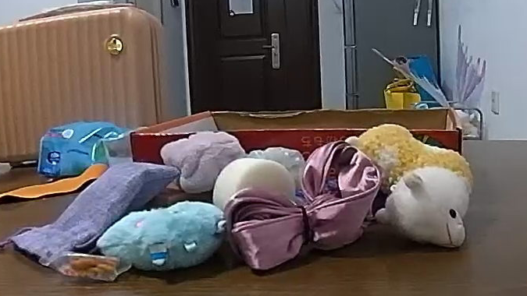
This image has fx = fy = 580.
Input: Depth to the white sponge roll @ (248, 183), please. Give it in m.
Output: 0.431
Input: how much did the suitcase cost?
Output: i can't tell its price from a photo.
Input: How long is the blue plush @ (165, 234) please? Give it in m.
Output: 0.091
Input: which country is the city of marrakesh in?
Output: morocco
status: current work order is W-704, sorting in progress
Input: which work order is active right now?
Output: the active work order is W-704.
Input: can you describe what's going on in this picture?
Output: a bunch of soft toys and small items are piled on a brown table, with a shallow open box behind them. there's a shiny bow, a white roll and some cloth in the mix. in the background you can see a suitcase and a dark door.
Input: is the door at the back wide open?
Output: no, it looks closed.
